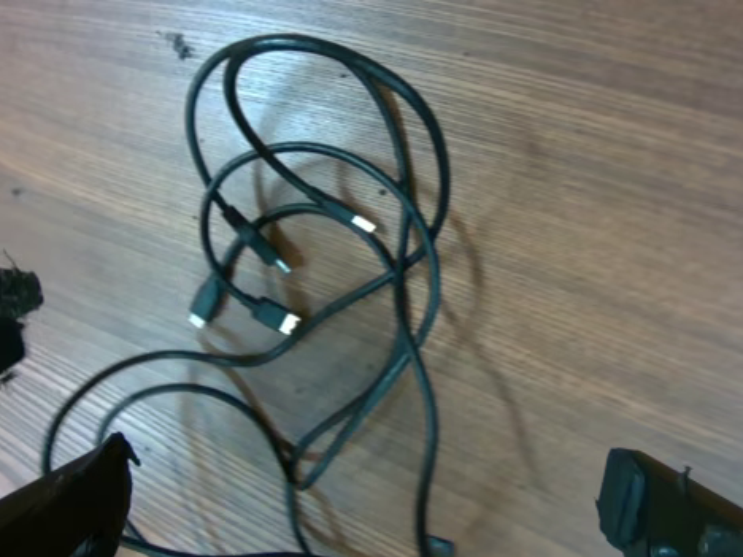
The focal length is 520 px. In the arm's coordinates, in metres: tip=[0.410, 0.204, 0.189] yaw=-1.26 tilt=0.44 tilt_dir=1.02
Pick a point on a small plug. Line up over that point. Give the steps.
Small plug: pixel (270, 311)
Spot straight below the gripper: (479, 314)
Offset right in the image ≈ -0.125 m
Offset up in the image ≈ -0.004 m
Image right, in the arm's axes = (cos(yaw), sin(yaw)) = (cos(-1.26), sin(-1.26)) = (0.306, -0.952)
Image up, in the arm's axes = (-sin(yaw), cos(yaw)) = (0.952, 0.306)
Move = offset right × image right + offset up × image up = -0.125 × (0.306, -0.952) + (-0.004) × (0.952, 0.306) = (-0.042, 0.118) m
New position = tip + move = (0.410, 0.204) + (-0.042, 0.118) = (0.368, 0.322) m
Length of the move = √((-0.042)² + 0.118²) = 0.125 m
Lined up already (within 0.02 m)? 0.125 ≥ 0.02, so no
